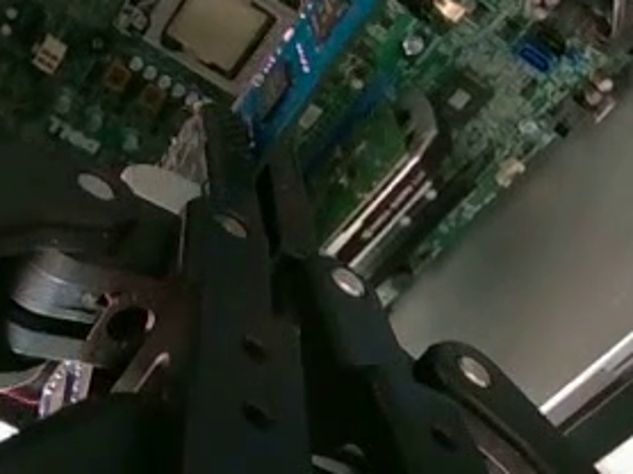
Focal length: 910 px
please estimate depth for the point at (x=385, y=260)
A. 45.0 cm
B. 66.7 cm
A. 45.0 cm
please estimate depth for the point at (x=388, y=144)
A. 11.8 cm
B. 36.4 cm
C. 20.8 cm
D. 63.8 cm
B. 36.4 cm
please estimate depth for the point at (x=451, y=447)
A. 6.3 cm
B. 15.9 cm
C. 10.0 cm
C. 10.0 cm
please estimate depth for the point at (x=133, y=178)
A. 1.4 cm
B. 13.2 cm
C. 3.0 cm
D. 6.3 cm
B. 13.2 cm
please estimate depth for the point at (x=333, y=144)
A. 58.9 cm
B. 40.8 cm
B. 40.8 cm
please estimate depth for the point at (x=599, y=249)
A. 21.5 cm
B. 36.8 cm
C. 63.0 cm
B. 36.8 cm
